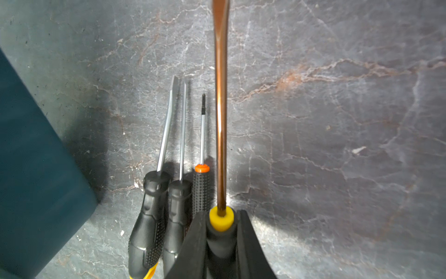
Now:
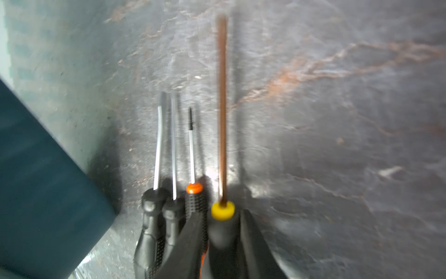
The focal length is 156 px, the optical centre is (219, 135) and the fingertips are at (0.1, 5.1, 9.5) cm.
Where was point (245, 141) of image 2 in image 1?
[254, 127]
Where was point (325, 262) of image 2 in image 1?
[311, 221]
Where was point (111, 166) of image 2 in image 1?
[94, 151]
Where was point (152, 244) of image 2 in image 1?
[152, 225]
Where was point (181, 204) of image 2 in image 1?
[188, 184]
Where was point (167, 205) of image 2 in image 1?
[173, 184]
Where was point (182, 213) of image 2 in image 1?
[189, 192]
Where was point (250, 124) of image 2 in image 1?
[259, 113]
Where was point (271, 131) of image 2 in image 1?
[277, 119]
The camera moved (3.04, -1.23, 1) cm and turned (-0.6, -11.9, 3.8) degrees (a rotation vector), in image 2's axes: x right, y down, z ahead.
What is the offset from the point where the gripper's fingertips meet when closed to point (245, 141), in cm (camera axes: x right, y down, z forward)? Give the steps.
Match in image 1: (254, 127)
Lens distortion: small
With the camera's turn undone = (254, 127) rotated by (0.6, 11.9, -3.8) degrees = (290, 121)
Parallax in x = 290 − 245 = 45 px
Pixels from centre = 290 − 219 = 71 px
Depth = (focal length × move right − pixels from centre × move ahead) / parallax = (156 × 3.04 − 71 × 1) / 45 = (474.24 − 71) / 45 = 403.24 / 45 = 9.0 cm
Right of the camera = (x − centre x) × depth / focal length = (245 − 219) × 9.0 / 156 = 1.5 cm
Down from the camera = (y − centre y) × depth / focal length = (141 − 135) × 9.0 / 156 = 0.3 cm
From the fingertips = (right, down, depth) − fingertips = (1.5, 0.3, 9.0) − (0.1, 5.1, 9.5) = (1.4, -4.8, -0.5) cm
Between the fingers? no
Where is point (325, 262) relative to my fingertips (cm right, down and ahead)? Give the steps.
Match in image 1: (311, 221)
Lens distortion: small
With the camera's turn undone = (311, 221) rotated by (0.6, 11.9, -3.8) degrees = (368, 225)
Parallax in x = 368 − 325 = 43 px
Pixels from centre = 368 − 219 = 149 px
Depth = (focal length × move right − pixels from centre × move ahead) / parallax = (156 × 3.04 − 149 × 1) / 43 = (474.24 − 149) / 43 = 325.24 / 43 = 7.6 cm
Right of the camera ≈ 5.1 cm
Down from the camera ≈ 5.7 cm
From the fingertips = (right, down, depth) − fingertips = (5.1, 5.7, 7.6) − (0.1, 5.1, 9.5) = (5.0, 0.6, -1.9) cm
Between the fingers? no
